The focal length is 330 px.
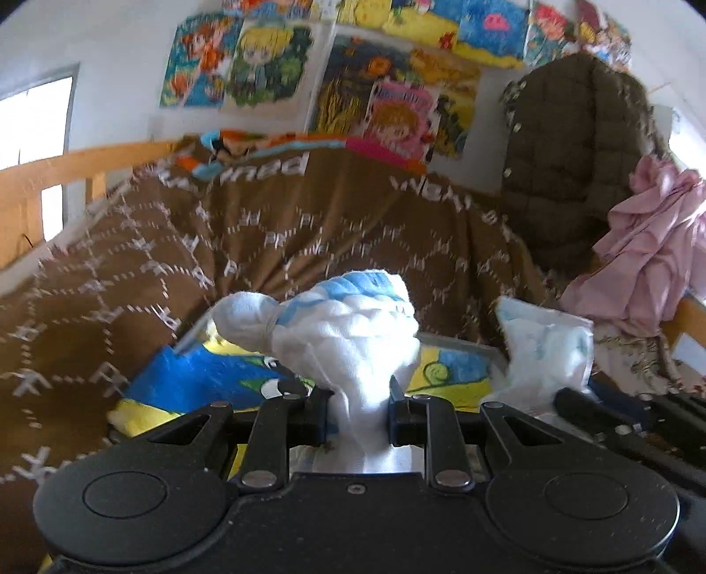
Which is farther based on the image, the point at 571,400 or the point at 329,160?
the point at 329,160

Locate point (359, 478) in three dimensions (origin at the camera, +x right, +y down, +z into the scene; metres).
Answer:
(0.000, 0.036, 0.061)

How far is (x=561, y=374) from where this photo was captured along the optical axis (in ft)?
0.552

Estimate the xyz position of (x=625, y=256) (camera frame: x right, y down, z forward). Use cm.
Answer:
(49.7, -8.9, 45.8)

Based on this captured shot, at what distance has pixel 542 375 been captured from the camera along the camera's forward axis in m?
0.176

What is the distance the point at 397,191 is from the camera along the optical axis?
62.6cm

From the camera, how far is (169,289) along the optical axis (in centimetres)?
32.2

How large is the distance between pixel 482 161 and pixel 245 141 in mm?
802

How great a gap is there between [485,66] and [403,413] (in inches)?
49.03

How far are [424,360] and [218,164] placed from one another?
0.684 metres

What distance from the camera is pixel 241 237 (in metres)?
0.485

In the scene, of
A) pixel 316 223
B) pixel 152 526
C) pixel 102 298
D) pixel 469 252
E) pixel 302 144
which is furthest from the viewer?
pixel 302 144

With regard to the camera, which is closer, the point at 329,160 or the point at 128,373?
the point at 128,373

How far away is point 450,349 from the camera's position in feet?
1.354

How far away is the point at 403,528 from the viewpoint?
1.84 inches

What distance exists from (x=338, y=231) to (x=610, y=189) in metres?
0.621

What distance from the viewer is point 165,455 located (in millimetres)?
61

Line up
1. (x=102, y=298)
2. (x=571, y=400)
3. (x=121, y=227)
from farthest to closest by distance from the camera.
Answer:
(x=121, y=227), (x=102, y=298), (x=571, y=400)

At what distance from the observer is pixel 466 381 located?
15.01 inches

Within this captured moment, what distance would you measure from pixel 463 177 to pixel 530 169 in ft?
1.133

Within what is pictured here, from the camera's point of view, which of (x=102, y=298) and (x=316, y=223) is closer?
(x=102, y=298)

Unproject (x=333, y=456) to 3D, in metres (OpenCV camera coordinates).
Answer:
(-0.008, 0.054, 0.108)
